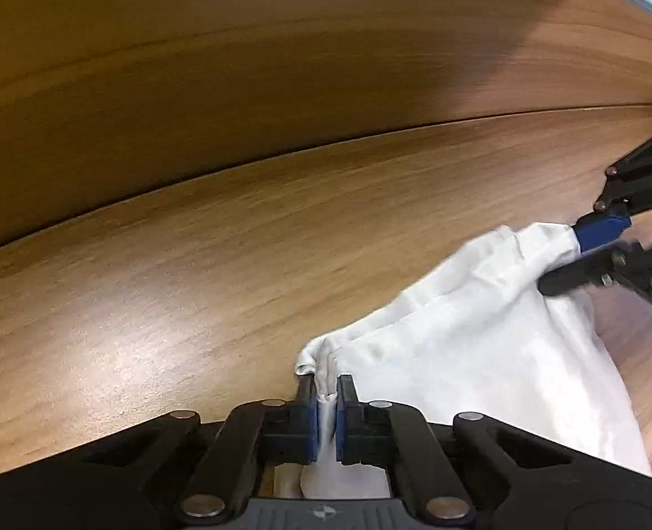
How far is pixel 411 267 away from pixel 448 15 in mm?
129

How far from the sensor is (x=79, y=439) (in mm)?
146

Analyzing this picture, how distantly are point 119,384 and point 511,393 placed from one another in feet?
0.618

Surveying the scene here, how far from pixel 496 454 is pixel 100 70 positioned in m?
0.153

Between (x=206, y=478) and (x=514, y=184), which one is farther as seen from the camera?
(x=514, y=184)

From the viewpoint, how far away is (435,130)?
25.7 cm

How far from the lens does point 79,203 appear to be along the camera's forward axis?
0.558ft

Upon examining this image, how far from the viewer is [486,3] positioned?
0.507 ft

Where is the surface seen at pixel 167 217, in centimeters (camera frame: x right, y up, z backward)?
(-7.6, 2.3, -19.0)

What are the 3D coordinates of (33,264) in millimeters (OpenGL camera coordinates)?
(-139, 2, -164)

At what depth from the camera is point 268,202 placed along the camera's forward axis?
0.207 metres

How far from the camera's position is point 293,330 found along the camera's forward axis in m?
0.190

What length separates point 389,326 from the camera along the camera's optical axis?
0.191 m

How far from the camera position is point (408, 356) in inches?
7.42

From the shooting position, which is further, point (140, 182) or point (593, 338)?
point (593, 338)

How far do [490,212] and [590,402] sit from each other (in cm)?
13.2

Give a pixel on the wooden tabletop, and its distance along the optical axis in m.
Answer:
(125, 301), 0.172 m
